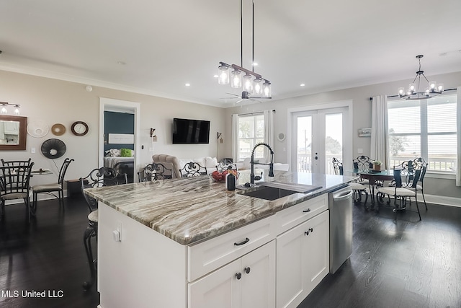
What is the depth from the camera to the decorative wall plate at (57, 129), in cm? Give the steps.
Opposite edges: (50, 129), (65, 129)
Real size across the view ≈ 33.9 cm
Apparent size = 65 - 50 = 15 px
Focal length ≈ 230 px
Distance = focal length × real size / apparent size = 230 × 33.9 / 15 = 519.8 cm
